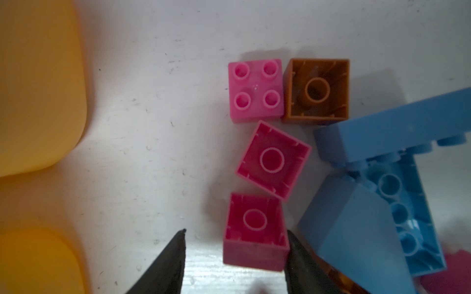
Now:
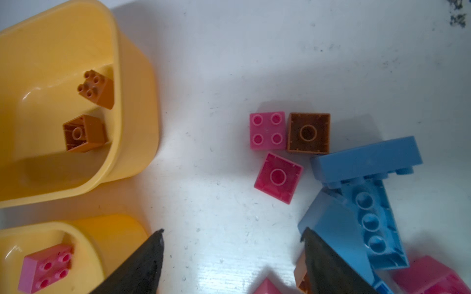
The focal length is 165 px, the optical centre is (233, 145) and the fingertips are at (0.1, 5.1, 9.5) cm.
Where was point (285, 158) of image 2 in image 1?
[280, 133]
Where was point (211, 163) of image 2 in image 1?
[173, 144]
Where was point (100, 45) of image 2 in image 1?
out of view
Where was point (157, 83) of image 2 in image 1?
[82, 22]
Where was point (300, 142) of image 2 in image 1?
[304, 105]
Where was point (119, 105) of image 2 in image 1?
out of view
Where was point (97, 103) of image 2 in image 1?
out of view
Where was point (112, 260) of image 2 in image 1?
out of view
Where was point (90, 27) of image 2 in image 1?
out of view
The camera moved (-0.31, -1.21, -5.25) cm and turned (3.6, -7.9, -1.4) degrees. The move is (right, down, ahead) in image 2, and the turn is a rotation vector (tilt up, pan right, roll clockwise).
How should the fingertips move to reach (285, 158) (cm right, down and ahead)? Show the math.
Match in image 1: (280, 133)
Lens distortion: small
Corrected for the turn = (280, 133) rotated by (-3.6, 7.9, 1.4) degrees = (306, 145)
Shift in x = 306 − 285 = 21 px
Pixels from centre = 306 − 233 = 73 px
Depth = (focal length × move right − pixels from centre × move ahead) / shift = (165 × (-0.31) − 73 × (-5.25)) / 21 = (-51.15 − (-383.25)) / 21 = 332.1 / 21 = 15.8 cm
Right of the camera = (x − centre x) × depth / focal length = (285 − 233) × 15.8 / 165 = 5.0 cm
Down from the camera = (y − centre y) × depth / focal length = (158 − 145) × 15.8 / 165 = 1.2 cm
From the fingertips = (right, down, depth) − fingertips = (5.0, 1.2, 15.8) − (0.1, 5.1, 9.5) = (4.9, -3.9, 6.3) cm
Between the fingers? no
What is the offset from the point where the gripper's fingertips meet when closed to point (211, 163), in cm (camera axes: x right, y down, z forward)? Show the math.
Match in image 1: (173, 144)
Lens distortion: small
Corrected for the turn = (173, 144) rotated by (-3.6, 7.9, 1.4) degrees = (198, 153)
Shift in x = 198 − 211 = -13 px
Pixels from centre = 198 − 233 = -35 px
Depth = (focal length × move right − pixels from centre × move ahead) / shift = (165 × (-0.31) − (-35) × (-5.25)) / (-13) = (-51.15 − 183.75) / (-13) = -234.9 / (-13) = 18.1 cm
Right of the camera = (x − centre x) × depth / focal length = (211 − 233) × 18.1 / 165 = -2.4 cm
Down from the camera = (y − centre y) × depth / focal length = (163 − 145) × 18.1 / 165 = 2.0 cm
From the fingertips = (right, down, depth) − fingertips = (-2.4, 2.0, 18.1) − (0.1, 5.1, 9.5) = (-2.5, -3.1, 8.6) cm
Between the fingers? no
